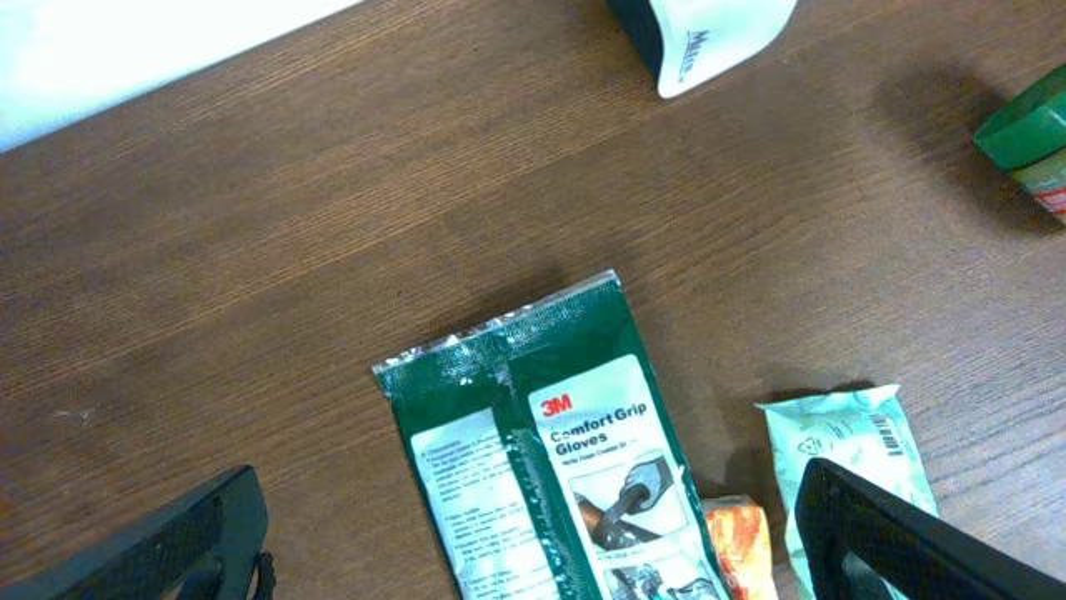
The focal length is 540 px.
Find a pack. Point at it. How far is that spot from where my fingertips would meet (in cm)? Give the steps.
Where the fingertips would meet: at (529, 492), depth ≈ 9.5 cm
Pack: at (545, 455), depth ≈ 27.4 cm
Forward = object depth - fingertip depth = 27.4 - 9.5 = 17.9 cm
Right of the fingertips ≈ 0.6 cm
Down from the fingertips ≈ 4.4 cm
Distance = √(forward² + right² + down²) = √(17.9² + 0.6² + 4.4²) = 18.4 cm
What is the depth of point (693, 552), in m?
0.26
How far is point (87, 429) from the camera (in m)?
0.30
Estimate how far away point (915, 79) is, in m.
0.33
